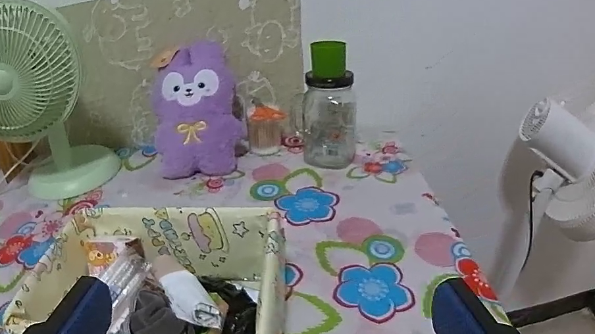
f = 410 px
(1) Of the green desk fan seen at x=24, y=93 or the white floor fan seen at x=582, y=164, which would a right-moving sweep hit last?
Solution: the white floor fan
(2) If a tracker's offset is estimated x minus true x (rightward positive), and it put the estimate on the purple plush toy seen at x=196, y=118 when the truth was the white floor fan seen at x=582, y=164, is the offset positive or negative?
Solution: negative
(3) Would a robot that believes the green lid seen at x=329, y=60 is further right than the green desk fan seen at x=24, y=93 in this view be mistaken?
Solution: no
